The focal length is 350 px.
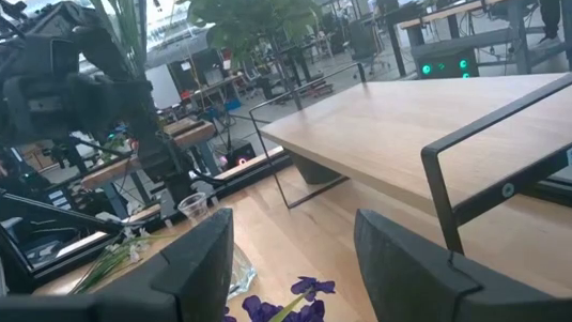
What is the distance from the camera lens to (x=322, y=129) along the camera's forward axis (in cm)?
41.0

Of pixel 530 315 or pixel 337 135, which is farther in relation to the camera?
pixel 337 135

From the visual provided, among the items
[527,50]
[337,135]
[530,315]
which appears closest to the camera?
[530,315]

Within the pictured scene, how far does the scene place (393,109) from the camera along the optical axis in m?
0.383

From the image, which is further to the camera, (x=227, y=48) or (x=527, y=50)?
(x=527, y=50)

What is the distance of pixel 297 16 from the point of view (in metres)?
0.620

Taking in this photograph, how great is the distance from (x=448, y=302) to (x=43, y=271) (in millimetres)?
844

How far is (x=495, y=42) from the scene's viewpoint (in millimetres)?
3129

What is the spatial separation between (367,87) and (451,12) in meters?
3.294

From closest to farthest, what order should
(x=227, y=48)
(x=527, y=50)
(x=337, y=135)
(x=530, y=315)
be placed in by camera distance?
(x=530, y=315)
(x=337, y=135)
(x=227, y=48)
(x=527, y=50)

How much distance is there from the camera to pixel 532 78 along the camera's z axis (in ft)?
1.025

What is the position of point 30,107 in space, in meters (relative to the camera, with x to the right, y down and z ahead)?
(-0.255, -0.054, 0.325)

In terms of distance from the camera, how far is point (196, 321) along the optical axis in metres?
0.064

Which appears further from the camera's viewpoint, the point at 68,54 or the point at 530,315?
the point at 68,54

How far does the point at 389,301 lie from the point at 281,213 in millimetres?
509

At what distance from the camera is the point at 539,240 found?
338mm

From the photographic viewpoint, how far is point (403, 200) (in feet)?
0.713

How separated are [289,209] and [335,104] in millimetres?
194

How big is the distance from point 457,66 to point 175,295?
3777 millimetres

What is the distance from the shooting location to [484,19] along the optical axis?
3.213 meters

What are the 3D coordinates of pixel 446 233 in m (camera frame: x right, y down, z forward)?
(0.084, 0.038, 0.185)

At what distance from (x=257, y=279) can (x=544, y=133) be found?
0.337m

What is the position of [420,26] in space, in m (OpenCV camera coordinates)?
(1.308, -1.314, 3.441)
